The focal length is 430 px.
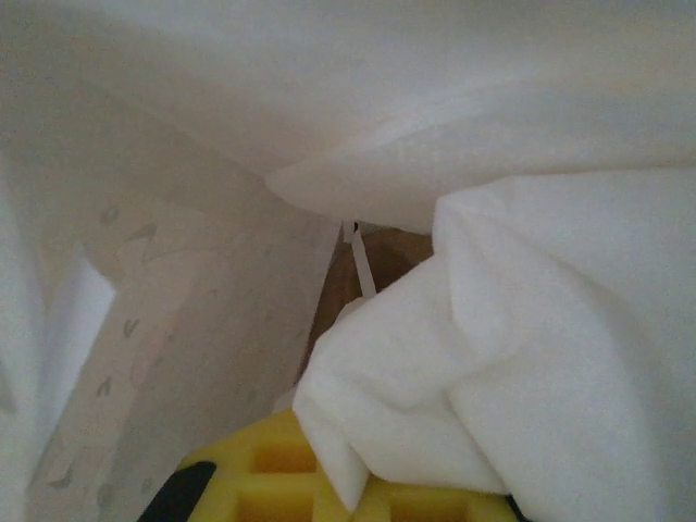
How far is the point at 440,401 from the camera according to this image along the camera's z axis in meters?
0.06

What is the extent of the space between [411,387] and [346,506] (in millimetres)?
17

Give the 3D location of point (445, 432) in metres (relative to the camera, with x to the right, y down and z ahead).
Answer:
(0.014, 0.024, 0.059)

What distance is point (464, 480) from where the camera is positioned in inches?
2.27

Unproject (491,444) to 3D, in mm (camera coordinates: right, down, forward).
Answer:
(19, 24, 56)

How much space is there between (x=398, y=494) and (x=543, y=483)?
19 mm

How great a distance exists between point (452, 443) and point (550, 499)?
0.01 metres

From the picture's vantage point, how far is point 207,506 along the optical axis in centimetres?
5.3

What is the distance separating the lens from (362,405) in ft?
0.20

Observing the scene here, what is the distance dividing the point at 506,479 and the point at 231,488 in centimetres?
3.7

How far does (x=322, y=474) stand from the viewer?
61 millimetres

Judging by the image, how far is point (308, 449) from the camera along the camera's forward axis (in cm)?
7.1

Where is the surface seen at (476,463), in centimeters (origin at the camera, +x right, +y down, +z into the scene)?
(1.8, 2.7, 5.7)

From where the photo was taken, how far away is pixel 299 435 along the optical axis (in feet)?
0.23

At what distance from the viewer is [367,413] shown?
0.06m

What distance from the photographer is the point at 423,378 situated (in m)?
0.06
